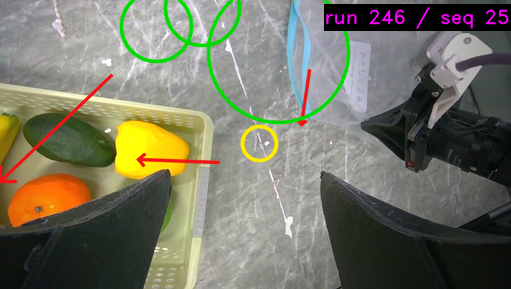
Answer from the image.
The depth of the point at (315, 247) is 41.0 centimetres.
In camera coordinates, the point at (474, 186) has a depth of 49.7 centimetres.
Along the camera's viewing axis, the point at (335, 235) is 12.0 centimetres out.
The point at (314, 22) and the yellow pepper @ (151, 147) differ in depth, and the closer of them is the yellow pepper @ (151, 147).
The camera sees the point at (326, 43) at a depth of 45.4 centimetres.
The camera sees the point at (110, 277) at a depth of 8.9 centimetres.
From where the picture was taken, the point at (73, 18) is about 36.3 centimetres away.
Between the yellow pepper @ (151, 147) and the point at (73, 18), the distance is 23.4 centimetres.
